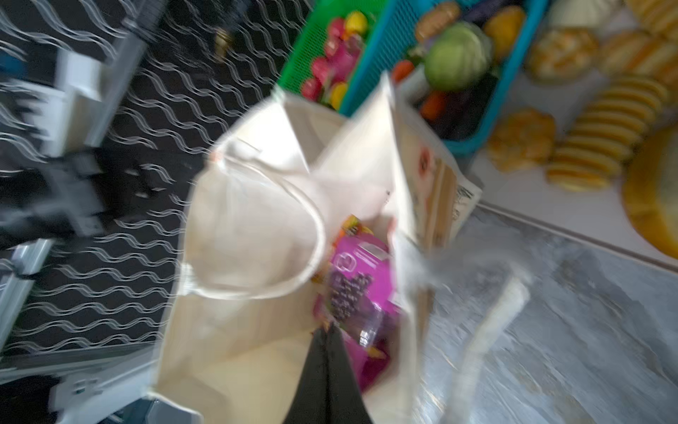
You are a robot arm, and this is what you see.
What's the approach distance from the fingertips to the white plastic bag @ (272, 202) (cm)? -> About 18.5cm.
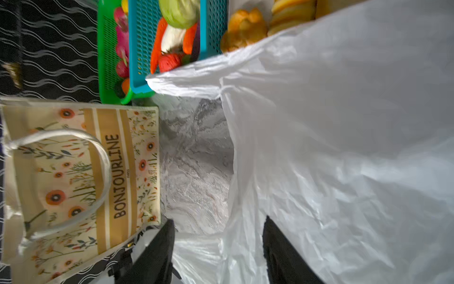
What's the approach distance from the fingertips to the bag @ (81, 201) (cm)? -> About 20.4cm.
